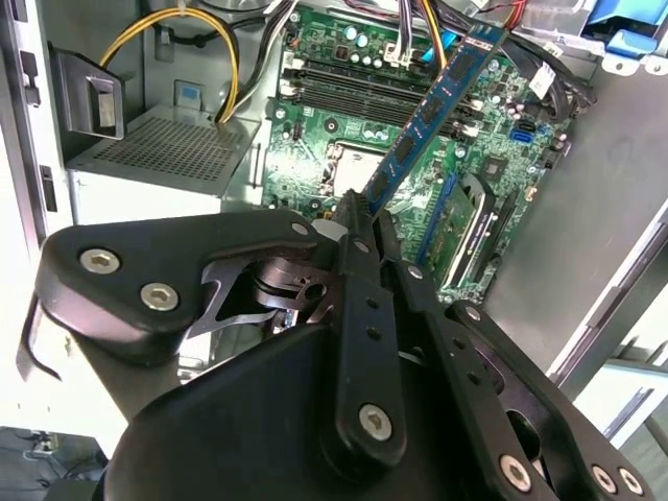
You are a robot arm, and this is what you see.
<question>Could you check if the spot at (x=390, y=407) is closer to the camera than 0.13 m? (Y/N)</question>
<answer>Y</answer>
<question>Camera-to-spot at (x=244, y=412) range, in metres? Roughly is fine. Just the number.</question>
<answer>0.07</answer>
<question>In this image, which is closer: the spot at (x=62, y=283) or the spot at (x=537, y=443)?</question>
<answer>spot at (x=62, y=283)</answer>
